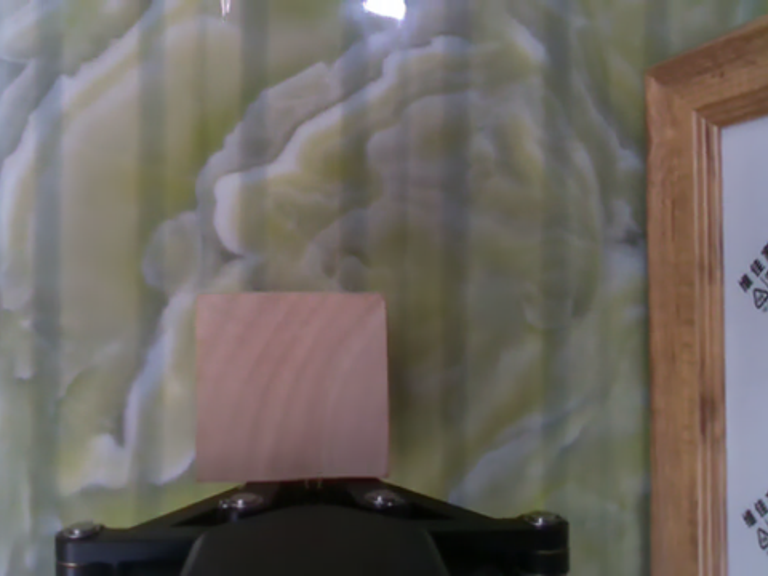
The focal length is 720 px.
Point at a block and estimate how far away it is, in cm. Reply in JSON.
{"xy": [288, 344], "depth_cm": 17.6}
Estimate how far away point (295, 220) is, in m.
0.285
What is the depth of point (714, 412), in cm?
26.0
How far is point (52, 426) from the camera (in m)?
0.283
